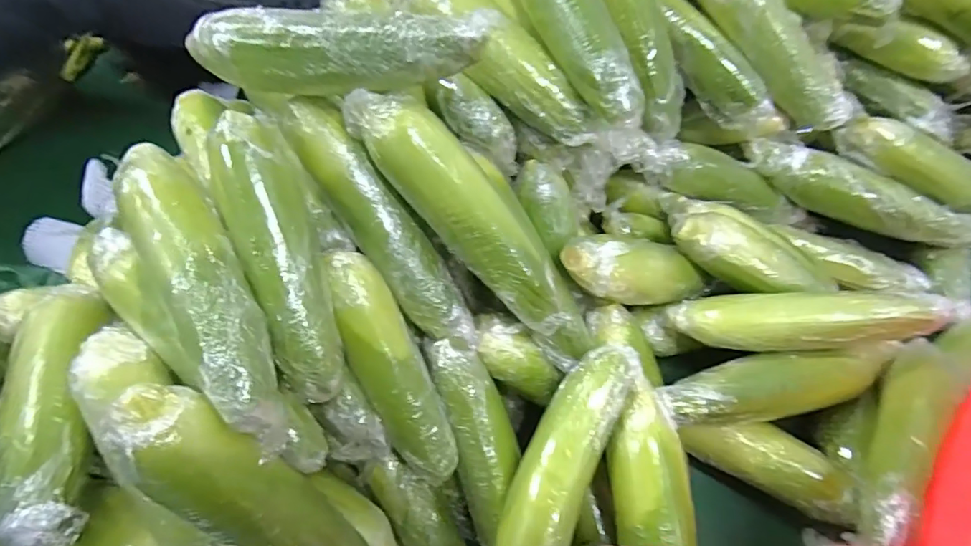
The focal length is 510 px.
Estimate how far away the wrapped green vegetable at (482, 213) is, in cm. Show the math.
Opposite edges: (361, 90), (588, 350)
Real span ≈ 26.5 cm
Apparent span = √((588 - 361)² + (350 - 90)²) = 345 px
Depth = focal length · real span / apparent span = 510 · 26.5 / 345 = 39.2 cm
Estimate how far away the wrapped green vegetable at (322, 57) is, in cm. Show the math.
Opposite edges: (186, 48), (480, 54)
Real span ≈ 20.9 cm
Apparent span = √((480 - 186)² + (54 - 48)²) = 294 px
Depth = focal length · real span / apparent span = 510 · 20.9 / 294 = 36.3 cm
